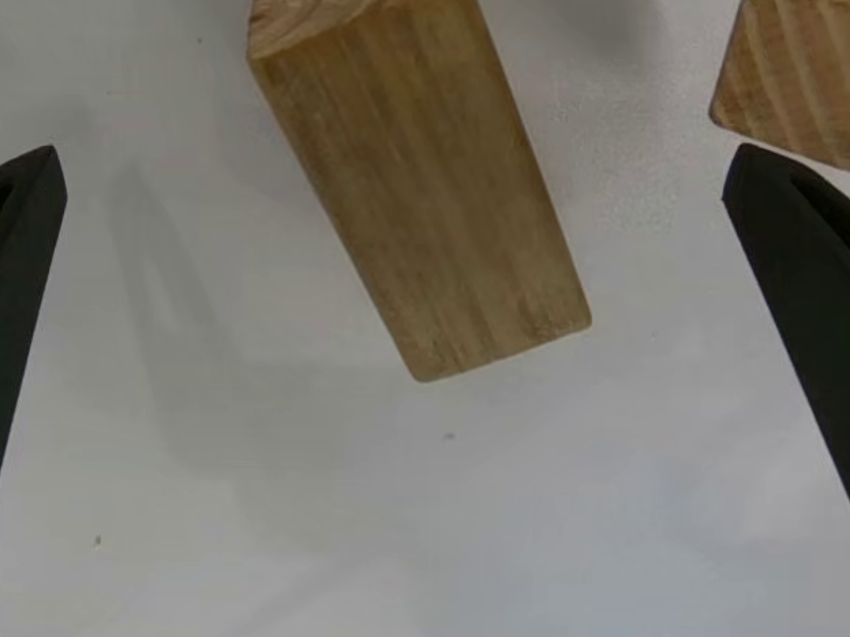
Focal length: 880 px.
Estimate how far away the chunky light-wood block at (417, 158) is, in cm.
11.5
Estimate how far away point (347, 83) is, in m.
0.110
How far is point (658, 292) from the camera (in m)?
0.167
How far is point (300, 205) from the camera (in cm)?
15.3
